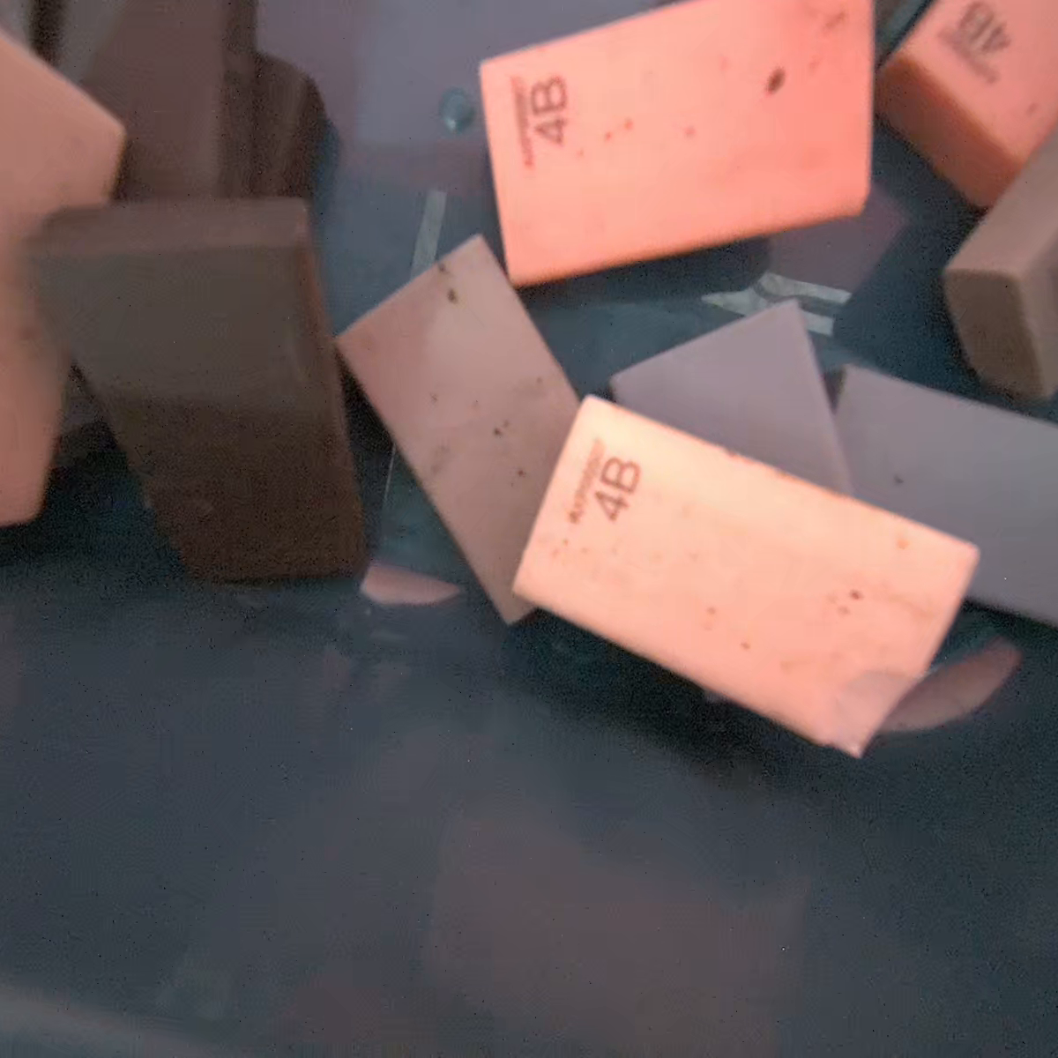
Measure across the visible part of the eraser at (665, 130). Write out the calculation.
Actual size: about 4.4 cm
Edges: (493, 167), (870, 87)
Size in pixels = sqrt((870 - 493)^2 + (167 - 87)^2) = 385 px
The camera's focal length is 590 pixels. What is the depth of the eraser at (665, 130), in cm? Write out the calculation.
Depth = focal length * actual size / size in pixels = 590 * 4.4 / 385 = 6.7 cm
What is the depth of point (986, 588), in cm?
8.3
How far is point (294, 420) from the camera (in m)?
0.068
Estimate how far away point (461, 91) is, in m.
0.087
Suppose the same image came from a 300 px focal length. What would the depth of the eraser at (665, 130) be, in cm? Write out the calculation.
Depth = focal length * actual size / size in pixels = 300 * 4.4 / 385 = 3.4 cm
